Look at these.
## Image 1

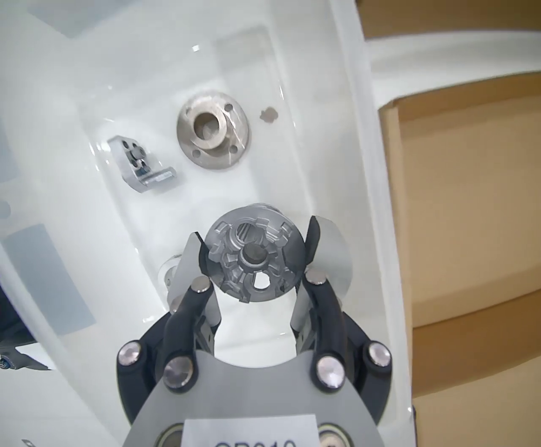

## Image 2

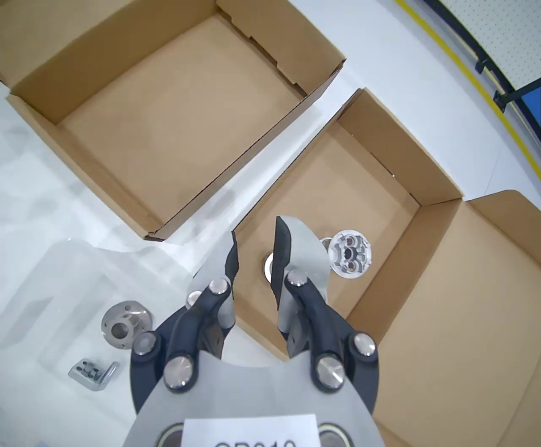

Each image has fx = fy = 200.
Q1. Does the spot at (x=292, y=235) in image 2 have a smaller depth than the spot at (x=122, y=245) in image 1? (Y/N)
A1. Y

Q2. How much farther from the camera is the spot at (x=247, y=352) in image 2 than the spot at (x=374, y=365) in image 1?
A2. 7.8 inches

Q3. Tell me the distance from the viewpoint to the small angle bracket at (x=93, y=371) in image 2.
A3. roughly 8.9 inches

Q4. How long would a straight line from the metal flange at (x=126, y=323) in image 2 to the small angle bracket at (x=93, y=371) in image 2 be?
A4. roughly 2.5 inches

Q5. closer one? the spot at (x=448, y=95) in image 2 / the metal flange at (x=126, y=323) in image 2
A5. the metal flange at (x=126, y=323) in image 2

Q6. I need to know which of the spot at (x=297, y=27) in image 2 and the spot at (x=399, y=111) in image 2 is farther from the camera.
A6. the spot at (x=399, y=111) in image 2

